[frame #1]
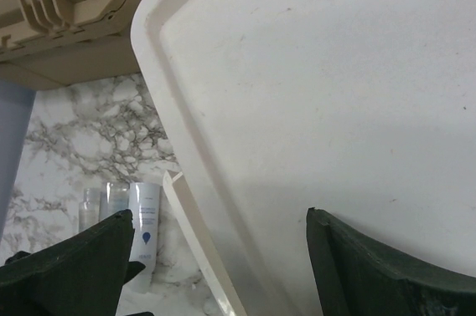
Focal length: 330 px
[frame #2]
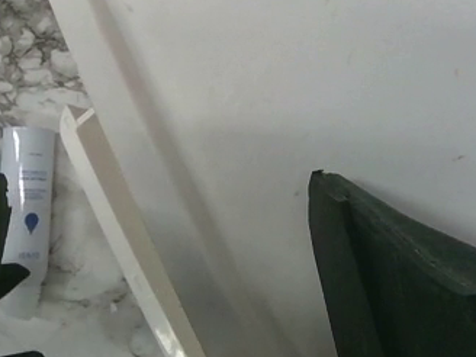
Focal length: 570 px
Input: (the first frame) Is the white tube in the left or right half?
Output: Left.
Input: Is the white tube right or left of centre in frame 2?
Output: Left.
